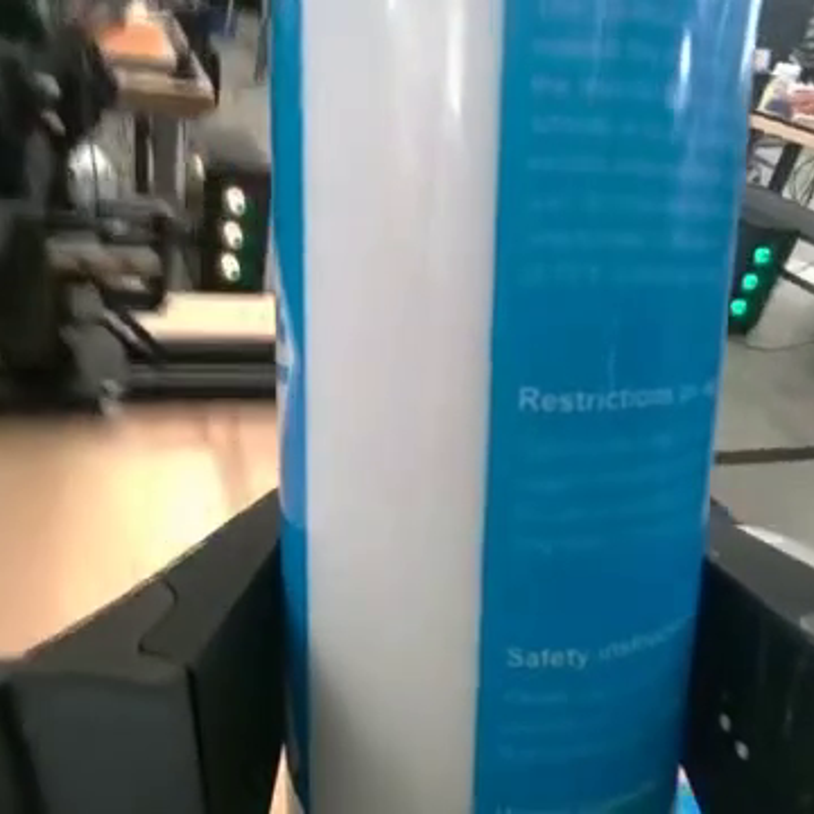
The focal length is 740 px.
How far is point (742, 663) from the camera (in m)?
0.067
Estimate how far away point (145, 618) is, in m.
0.065
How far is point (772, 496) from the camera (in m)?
2.143
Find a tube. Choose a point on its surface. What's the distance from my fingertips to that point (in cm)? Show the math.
Where the fingertips would meet: pixel (456, 534), depth ≈ 10.9 cm
Tube: pixel (512, 132), depth ≈ 5.9 cm
Forward = object depth − fingertip depth = 5.9 − 10.9 = -5.0 cm
Right of the fingertips ≈ 0.0 cm
Down from the fingertips ≈ -4.1 cm
Total distance = √(forward² + right² + down²) = √((-5.0)² + 0.0² + (-4.1)²) = 6.5 cm
